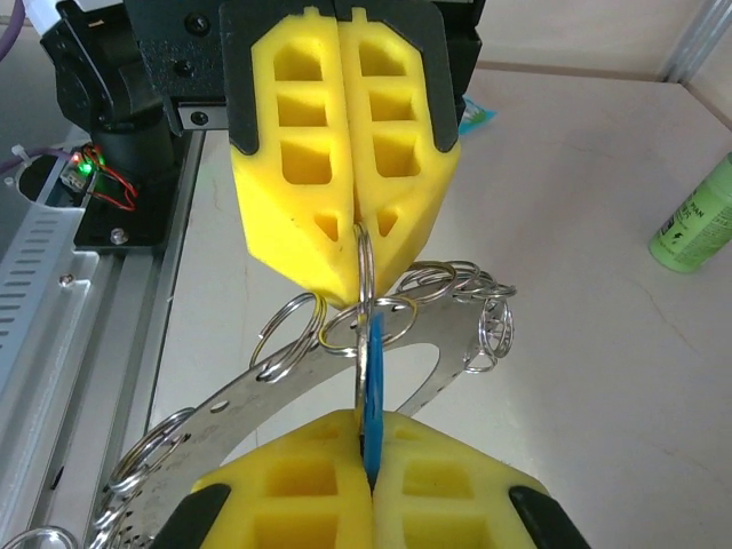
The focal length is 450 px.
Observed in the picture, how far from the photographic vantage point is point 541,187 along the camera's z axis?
1.602 ft

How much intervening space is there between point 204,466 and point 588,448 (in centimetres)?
27.8

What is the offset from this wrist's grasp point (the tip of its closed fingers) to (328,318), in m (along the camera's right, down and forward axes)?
(-0.009, -0.023, 0.011)

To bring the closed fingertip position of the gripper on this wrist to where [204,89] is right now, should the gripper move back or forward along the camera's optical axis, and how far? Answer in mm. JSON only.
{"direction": "forward", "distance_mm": 40}

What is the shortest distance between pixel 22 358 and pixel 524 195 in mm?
459

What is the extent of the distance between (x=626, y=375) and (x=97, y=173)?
467 mm

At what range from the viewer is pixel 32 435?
0.269 m

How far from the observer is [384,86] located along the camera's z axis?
0.330 ft

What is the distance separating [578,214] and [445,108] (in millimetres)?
417

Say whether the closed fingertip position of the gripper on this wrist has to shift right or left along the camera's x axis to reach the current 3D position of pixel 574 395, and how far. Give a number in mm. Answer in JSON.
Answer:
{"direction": "right", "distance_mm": 154}

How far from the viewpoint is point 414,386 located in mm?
319

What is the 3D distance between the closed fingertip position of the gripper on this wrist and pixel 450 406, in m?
0.234

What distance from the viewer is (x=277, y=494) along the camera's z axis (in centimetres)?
6.9

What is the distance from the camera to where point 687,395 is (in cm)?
34.1

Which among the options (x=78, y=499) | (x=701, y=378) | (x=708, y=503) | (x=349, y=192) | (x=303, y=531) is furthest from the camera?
(x=701, y=378)

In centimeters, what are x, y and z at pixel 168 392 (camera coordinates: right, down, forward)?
(-12.9, 7.8, 29.6)

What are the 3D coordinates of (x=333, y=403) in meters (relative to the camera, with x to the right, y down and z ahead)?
(-0.021, 0.087, 0.304)

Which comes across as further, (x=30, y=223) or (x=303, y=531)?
(x=30, y=223)

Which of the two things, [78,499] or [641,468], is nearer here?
[78,499]

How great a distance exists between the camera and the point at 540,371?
1.113ft

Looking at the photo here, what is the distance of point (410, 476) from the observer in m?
0.070

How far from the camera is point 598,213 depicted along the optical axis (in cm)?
47.1

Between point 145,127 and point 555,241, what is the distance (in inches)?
14.83

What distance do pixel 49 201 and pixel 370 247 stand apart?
0.413 metres

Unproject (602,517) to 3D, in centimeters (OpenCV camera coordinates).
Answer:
(14.9, 15.1, 27.7)

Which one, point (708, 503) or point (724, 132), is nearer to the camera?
point (708, 503)

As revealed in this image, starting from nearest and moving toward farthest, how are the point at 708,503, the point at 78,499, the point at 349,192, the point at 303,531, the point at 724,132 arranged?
the point at 303,531
the point at 349,192
the point at 78,499
the point at 708,503
the point at 724,132
